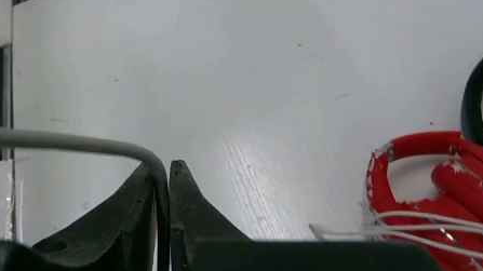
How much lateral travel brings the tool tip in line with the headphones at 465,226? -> Right by 0.197 m
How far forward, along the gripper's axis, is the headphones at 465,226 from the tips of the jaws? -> Roughly 0.044 m
